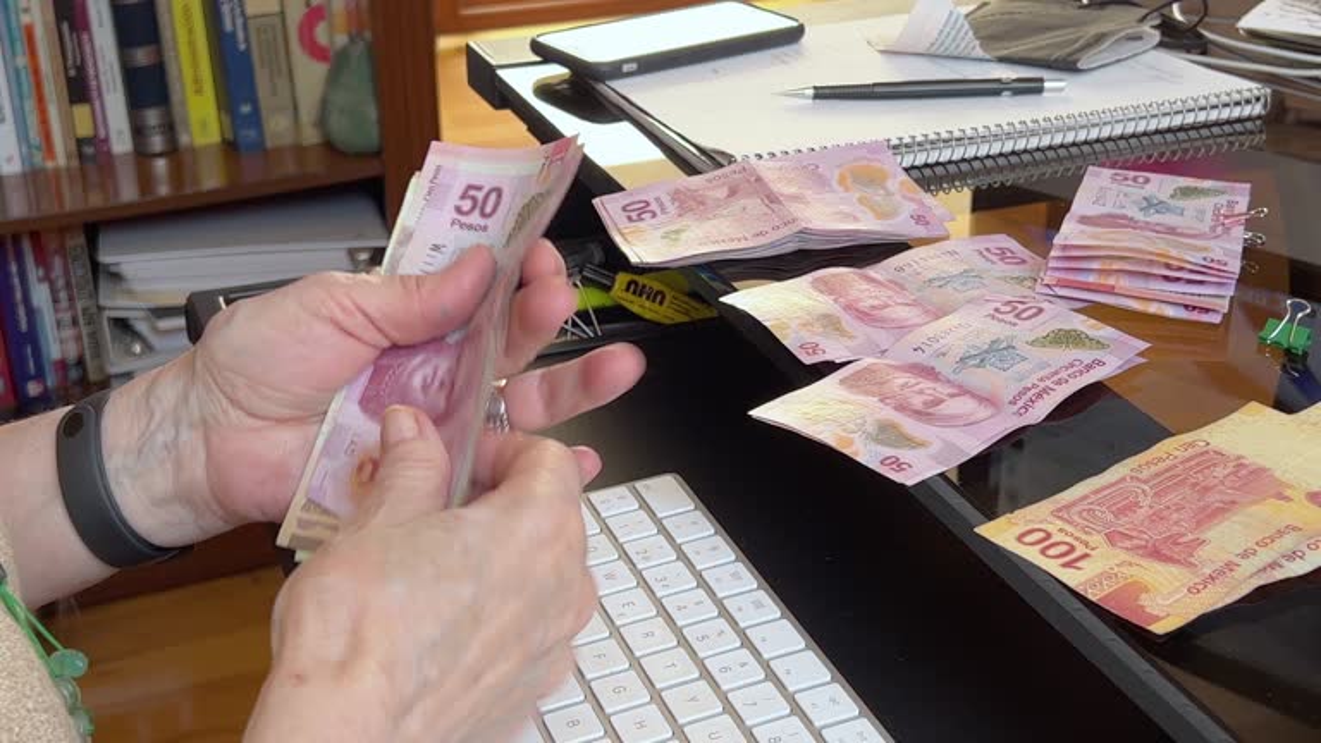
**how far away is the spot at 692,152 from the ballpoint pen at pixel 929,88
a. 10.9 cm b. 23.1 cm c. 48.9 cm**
a

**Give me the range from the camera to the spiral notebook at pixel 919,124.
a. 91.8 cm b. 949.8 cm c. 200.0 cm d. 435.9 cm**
a

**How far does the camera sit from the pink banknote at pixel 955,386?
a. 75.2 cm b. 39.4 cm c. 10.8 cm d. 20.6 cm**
a

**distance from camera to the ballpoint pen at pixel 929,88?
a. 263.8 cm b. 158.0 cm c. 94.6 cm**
c

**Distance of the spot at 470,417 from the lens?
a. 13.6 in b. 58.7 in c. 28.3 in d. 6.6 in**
c

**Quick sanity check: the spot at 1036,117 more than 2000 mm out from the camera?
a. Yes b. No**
b

